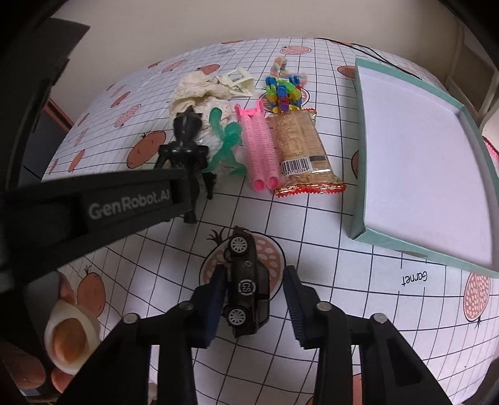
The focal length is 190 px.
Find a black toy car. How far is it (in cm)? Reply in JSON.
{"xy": [246, 311], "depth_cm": 9.6}
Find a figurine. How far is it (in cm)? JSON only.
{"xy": [182, 152], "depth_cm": 13.8}
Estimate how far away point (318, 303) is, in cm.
7.9
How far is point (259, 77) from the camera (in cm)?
23.8
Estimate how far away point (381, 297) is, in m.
0.111
